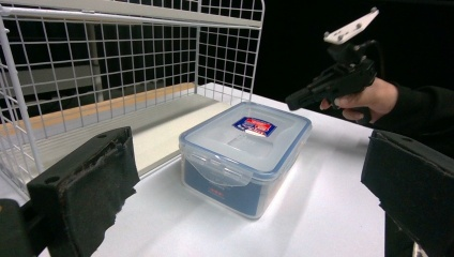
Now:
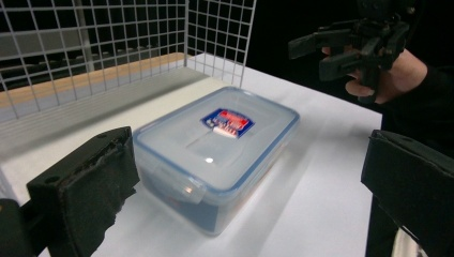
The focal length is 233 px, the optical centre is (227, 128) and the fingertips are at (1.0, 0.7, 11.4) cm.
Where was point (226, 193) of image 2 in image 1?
[269, 174]
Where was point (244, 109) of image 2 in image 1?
[265, 117]
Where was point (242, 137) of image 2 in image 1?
[270, 136]
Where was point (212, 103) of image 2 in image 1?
[237, 113]
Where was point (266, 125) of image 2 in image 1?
[285, 128]
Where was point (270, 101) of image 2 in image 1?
[284, 111]
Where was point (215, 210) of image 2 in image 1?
[258, 192]
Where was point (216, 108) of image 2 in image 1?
[242, 117]
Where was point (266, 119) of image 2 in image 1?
[284, 124]
